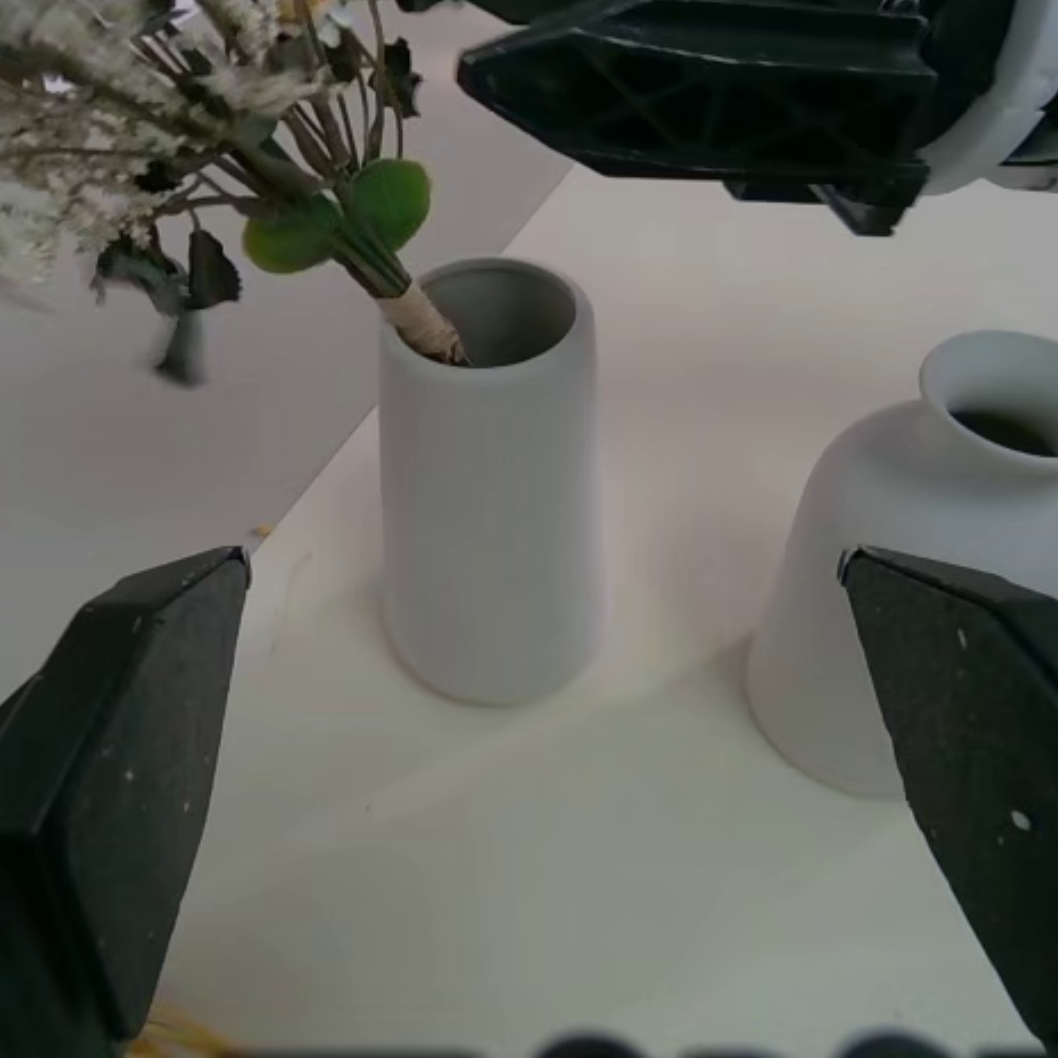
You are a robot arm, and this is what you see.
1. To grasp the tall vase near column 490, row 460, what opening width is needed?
Approximately 6.2 cm.
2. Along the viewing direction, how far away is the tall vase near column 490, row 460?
Approximately 23.0 cm.
